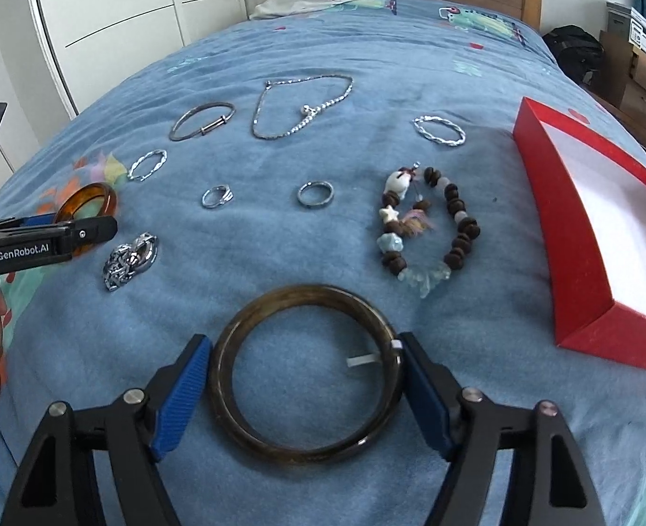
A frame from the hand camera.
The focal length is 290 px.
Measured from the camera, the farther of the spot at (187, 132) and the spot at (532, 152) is the spot at (187, 132).
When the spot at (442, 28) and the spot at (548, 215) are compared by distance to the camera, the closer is the spot at (548, 215).
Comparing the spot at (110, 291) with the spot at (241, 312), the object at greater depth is the spot at (110, 291).
